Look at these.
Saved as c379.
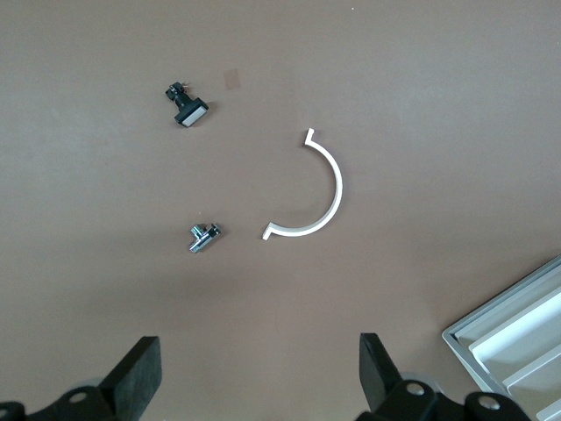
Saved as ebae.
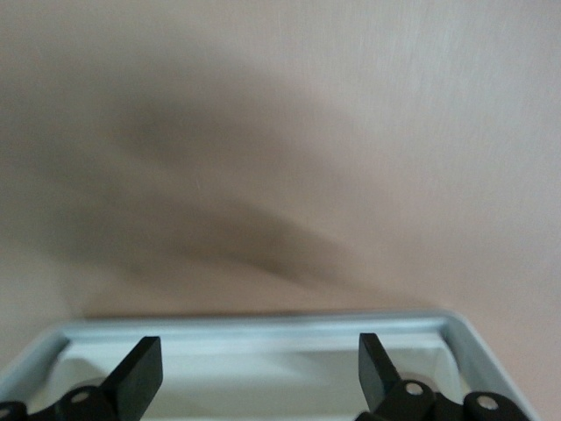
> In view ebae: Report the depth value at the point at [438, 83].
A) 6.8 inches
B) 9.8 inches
A)
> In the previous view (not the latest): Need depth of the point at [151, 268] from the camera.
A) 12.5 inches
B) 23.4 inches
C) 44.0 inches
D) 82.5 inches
B)
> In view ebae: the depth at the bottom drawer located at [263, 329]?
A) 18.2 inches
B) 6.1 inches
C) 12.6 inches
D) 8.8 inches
D)
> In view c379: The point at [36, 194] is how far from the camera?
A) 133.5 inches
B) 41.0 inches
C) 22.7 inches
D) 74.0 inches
C)
